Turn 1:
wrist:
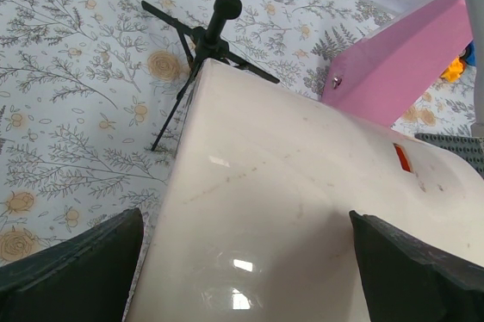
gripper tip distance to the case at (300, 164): 32 mm
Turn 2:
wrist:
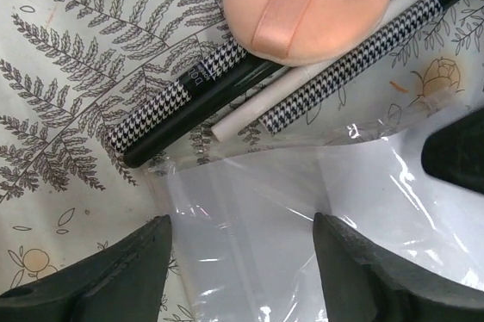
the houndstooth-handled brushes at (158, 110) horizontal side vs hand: Left
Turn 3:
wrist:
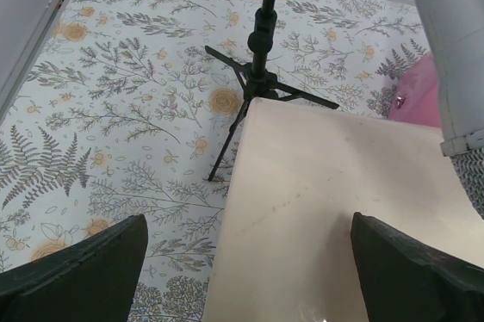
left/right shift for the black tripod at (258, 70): 8 mm to the right
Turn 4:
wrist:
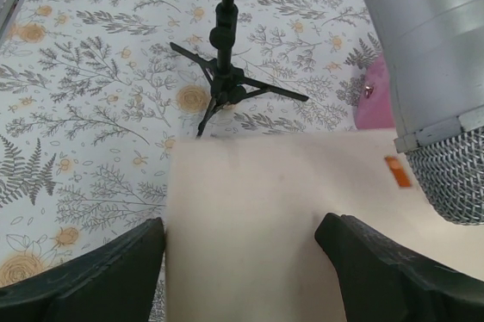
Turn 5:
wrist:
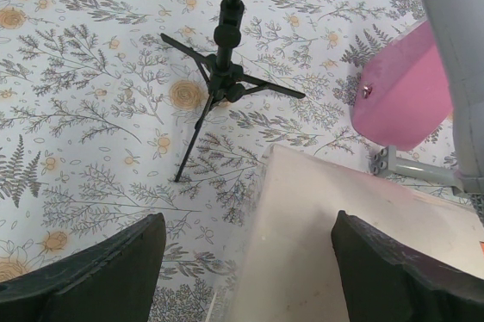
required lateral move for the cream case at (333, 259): Right
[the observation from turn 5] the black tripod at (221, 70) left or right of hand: Left
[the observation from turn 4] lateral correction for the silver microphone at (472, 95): 61 mm to the right
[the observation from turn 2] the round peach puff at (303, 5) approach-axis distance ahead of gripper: 41 mm
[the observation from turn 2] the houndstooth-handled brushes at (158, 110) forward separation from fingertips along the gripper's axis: 28 mm
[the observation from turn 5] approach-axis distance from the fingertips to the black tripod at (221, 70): 235 mm
